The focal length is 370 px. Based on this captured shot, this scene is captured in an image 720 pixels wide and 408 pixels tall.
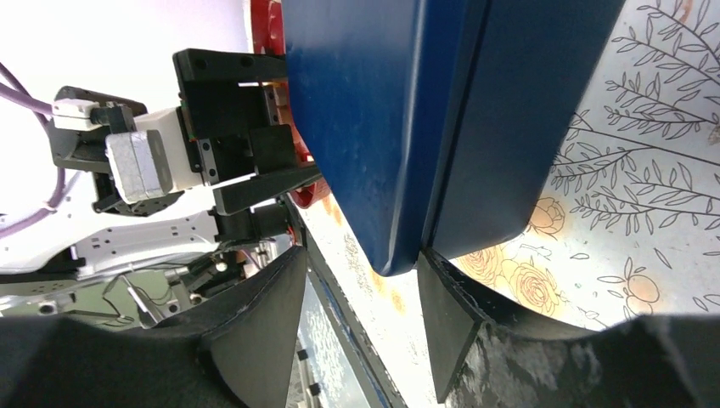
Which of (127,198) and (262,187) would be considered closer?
(127,198)

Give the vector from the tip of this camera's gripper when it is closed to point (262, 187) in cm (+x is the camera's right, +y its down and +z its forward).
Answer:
(-7.9, -3.5, 14.0)

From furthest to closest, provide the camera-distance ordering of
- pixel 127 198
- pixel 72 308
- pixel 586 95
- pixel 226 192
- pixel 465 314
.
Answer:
pixel 72 308 → pixel 226 192 → pixel 127 198 → pixel 586 95 → pixel 465 314

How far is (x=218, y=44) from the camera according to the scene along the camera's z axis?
2.549 feet

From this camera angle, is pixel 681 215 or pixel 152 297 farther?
pixel 152 297

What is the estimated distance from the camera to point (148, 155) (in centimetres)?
22.2

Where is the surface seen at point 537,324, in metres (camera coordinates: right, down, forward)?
(0.033, 0.022, 0.069)

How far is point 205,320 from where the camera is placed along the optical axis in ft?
0.244

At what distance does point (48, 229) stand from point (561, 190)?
0.478 m

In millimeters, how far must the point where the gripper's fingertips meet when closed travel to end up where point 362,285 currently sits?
271

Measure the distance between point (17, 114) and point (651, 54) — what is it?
965mm

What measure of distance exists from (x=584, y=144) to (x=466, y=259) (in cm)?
10.3

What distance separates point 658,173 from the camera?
11.4cm

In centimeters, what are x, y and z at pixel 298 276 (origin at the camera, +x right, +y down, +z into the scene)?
(-2.3, 2.4, 13.1)

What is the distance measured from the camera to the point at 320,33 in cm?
17.7

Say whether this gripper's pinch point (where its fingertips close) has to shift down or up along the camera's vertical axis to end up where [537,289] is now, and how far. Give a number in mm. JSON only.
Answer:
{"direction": "down", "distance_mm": 20}

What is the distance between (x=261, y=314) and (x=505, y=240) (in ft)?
0.405

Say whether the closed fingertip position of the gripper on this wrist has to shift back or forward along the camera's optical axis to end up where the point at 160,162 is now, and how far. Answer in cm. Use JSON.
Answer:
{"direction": "forward", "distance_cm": 9.2}

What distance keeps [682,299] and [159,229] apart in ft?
2.003

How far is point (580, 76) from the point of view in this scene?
12.3 cm

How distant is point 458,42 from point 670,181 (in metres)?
0.079

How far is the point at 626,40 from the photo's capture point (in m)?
0.114

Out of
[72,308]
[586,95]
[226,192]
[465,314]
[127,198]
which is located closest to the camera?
[465,314]

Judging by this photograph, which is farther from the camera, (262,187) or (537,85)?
(262,187)

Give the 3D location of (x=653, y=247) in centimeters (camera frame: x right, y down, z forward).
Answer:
(9.6, 1.3, 12.0)

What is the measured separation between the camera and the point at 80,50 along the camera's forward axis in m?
0.694

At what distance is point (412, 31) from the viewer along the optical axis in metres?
0.094
